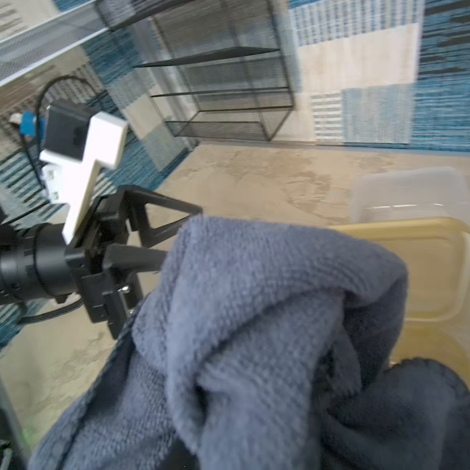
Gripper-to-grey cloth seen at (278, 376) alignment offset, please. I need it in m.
Shift it 0.006 m right and 0.040 m up.
